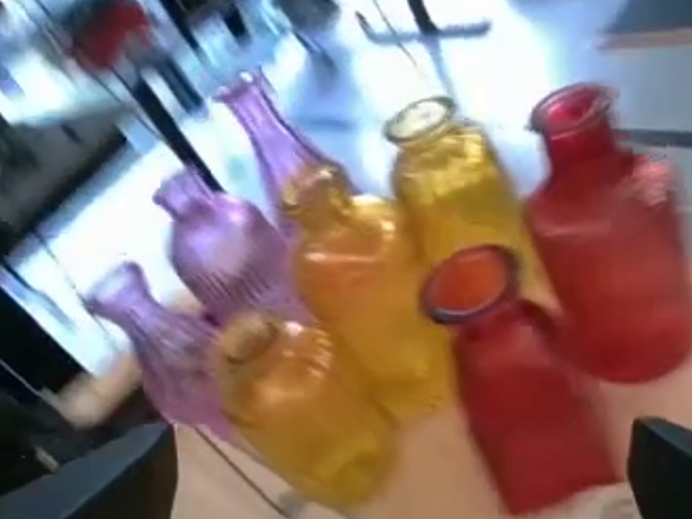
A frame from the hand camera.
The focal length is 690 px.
Prompt: Tell me how wide the yellow vase at [317, 427] is.
Response: 5.7 cm

Prompt: Please check if the red vase at [528, 395]'s width goes beyond 2.2 cm. Return a boolean.
Response: True

Prompt: Seen from the camera, which is farther off, the red vase at [528, 395] or the yellow vase at [317, 427]?
Response: The yellow vase

Prompt: What's the span of the yellow vase at [317, 427] along its longest direction?
Response: 10.7 cm

